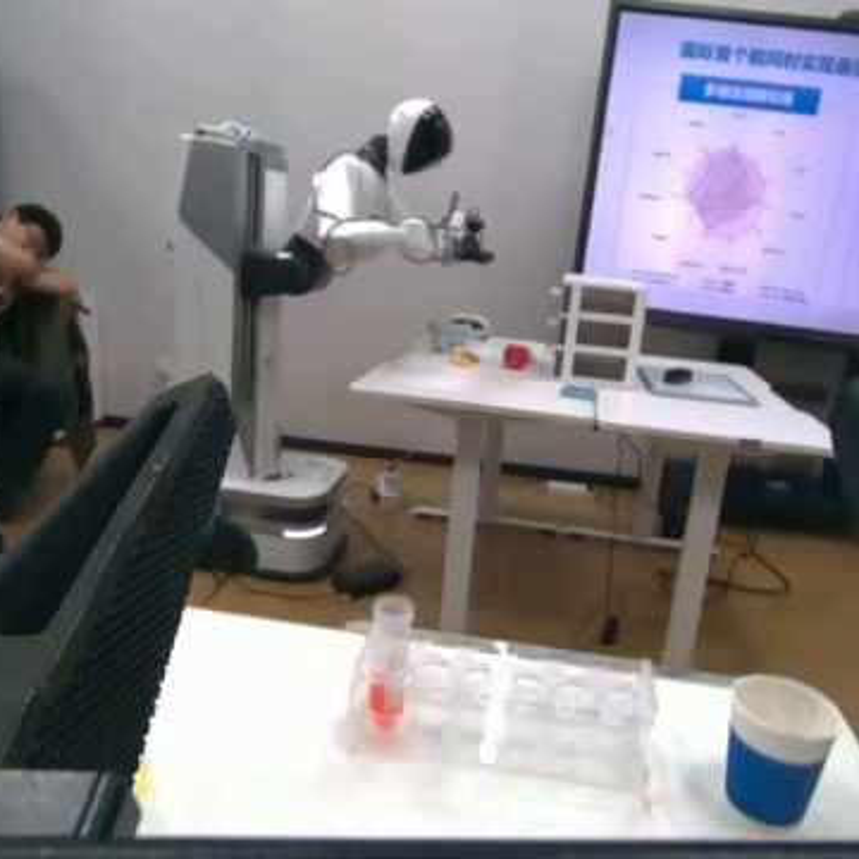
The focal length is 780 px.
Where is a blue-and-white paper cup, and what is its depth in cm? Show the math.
Pixel: (783, 717)
Endpoints: (727, 746), (827, 755)
Size in the image = sqrt((827 - 727)^2 + (755 - 746)^2) = 100 px
Actual size: about 6.8 cm
Distance from the camera = focal length * actual size / size in the image = 780 * 6.8 / 100 = 53.0 cm
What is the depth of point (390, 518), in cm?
301.2
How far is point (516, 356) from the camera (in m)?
2.346
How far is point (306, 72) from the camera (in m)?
3.295
